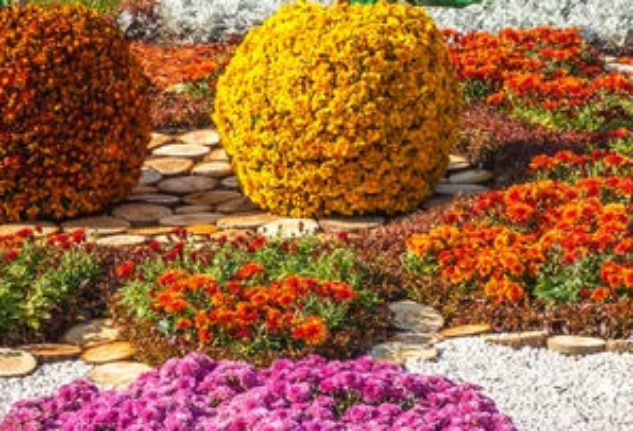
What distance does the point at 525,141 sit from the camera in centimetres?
1001

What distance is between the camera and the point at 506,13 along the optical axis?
12669 millimetres

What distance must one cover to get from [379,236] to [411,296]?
0.62 metres

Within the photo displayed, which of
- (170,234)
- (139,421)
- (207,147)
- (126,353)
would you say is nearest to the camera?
(139,421)

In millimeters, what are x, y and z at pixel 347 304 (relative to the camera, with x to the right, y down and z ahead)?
(126, 366, 7608)

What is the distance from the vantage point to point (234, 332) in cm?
739

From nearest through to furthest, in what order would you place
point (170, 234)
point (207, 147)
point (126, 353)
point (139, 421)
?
point (139, 421)
point (126, 353)
point (170, 234)
point (207, 147)

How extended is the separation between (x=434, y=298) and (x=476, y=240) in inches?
14.9

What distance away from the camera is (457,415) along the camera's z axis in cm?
640

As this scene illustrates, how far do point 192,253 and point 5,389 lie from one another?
129 cm

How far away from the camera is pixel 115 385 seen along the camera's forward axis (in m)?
7.28

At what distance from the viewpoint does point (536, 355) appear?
7475mm

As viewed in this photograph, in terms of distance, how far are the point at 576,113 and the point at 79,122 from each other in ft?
9.34

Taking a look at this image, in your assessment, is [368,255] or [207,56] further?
[207,56]

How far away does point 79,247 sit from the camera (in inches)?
335

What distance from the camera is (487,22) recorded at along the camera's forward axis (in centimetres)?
1255

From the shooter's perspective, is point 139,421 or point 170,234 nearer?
point 139,421

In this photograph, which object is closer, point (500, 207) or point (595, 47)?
point (500, 207)

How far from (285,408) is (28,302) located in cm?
179

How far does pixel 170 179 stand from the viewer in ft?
33.0

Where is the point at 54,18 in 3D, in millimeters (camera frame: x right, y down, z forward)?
(-1303, -981, 9195)

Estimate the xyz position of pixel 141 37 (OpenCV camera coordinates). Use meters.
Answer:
(-1.25, -1.27, 13.22)

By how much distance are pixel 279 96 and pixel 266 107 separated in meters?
0.10
